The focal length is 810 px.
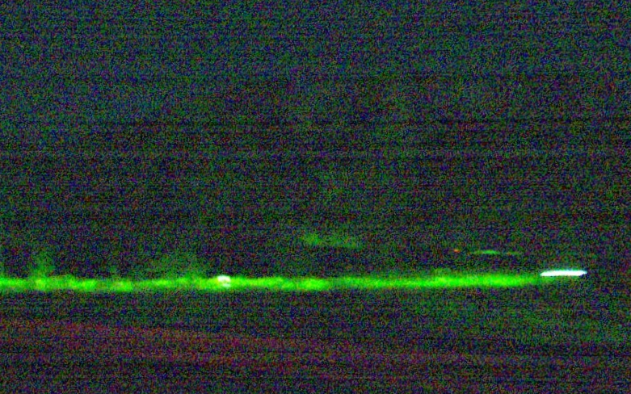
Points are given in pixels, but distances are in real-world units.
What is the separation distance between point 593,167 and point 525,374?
46199 millimetres

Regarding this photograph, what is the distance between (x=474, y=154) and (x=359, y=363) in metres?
52.5

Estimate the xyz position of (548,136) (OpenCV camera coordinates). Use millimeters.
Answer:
(12875, -3198, 48268)

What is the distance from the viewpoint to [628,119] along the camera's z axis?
8365 centimetres

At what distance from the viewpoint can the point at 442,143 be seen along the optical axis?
57.5 m

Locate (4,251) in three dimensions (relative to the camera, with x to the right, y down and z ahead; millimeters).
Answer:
(-24087, 4033, 59717)

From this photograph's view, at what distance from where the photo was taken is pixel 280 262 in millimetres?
53650

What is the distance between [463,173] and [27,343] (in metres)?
48.6

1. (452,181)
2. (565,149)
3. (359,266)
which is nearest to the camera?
(565,149)

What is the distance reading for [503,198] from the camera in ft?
162

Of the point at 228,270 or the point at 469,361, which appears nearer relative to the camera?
the point at 469,361

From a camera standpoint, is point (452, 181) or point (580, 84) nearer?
point (580, 84)

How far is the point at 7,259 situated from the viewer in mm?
65905

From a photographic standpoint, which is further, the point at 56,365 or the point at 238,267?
the point at 238,267

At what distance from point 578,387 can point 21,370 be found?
23.0 feet

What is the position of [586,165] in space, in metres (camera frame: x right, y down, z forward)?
(15.35, -1.68, 49.70)

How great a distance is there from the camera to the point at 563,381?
5.78 meters

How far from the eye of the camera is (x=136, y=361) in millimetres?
8985

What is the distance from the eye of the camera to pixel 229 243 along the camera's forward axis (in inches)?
2277

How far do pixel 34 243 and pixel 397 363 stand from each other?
184 feet

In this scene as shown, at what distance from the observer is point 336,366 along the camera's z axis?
262 inches

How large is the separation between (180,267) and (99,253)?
10036 mm

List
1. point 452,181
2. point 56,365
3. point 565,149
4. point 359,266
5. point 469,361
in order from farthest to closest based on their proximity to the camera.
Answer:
point 359,266 > point 452,181 > point 565,149 > point 56,365 > point 469,361
